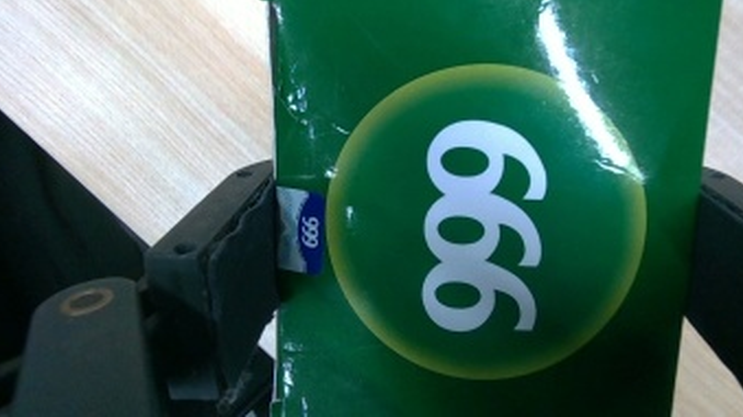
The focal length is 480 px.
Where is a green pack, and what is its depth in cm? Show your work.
Location: (492, 91)
Opposite edges: (283, 190), (698, 190)
Size in pixels = 698 - 283 = 415 px
True size ~ 7.2 cm
Depth = focal length * true size / size in pixels = 480 * 7.2 / 415 = 8.3 cm
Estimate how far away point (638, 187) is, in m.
0.081
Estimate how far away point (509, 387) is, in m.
0.086
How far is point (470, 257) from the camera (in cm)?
8.3
